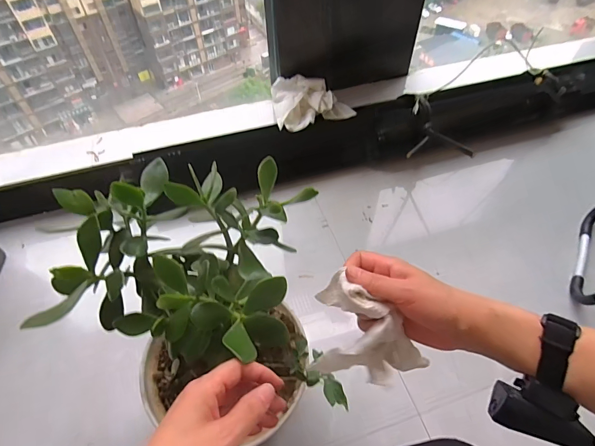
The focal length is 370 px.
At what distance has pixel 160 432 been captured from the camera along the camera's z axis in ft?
0.84

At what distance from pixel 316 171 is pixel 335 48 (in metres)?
0.35

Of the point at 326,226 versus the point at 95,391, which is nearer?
the point at 95,391

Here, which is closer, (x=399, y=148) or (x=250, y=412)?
(x=250, y=412)

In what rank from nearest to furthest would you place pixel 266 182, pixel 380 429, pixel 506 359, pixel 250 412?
pixel 250 412 < pixel 506 359 < pixel 266 182 < pixel 380 429

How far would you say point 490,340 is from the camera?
32.1 centimetres

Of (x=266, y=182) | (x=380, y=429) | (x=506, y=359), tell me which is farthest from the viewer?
(x=380, y=429)

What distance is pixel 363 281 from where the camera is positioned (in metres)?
0.35

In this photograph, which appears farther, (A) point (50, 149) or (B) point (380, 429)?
(A) point (50, 149)

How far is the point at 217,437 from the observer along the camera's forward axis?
0.25 meters

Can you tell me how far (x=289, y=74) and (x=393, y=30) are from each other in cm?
32.2

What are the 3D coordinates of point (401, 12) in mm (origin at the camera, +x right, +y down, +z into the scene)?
(286, -581, 1007)

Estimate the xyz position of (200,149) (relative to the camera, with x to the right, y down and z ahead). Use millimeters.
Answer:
(-252, -191, 948)

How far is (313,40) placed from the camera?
39.09 inches

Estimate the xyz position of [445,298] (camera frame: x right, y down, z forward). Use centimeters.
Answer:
(13.3, 6.8, 32.9)

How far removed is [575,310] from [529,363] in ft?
2.04

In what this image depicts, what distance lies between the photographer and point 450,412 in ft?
2.12

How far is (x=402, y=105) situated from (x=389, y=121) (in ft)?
0.19

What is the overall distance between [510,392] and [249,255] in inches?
11.62

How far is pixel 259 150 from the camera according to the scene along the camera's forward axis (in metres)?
0.99

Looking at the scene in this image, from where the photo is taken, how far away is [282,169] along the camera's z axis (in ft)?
3.36

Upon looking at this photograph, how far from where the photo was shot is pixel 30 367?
69.8 cm

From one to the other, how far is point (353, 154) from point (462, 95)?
476mm
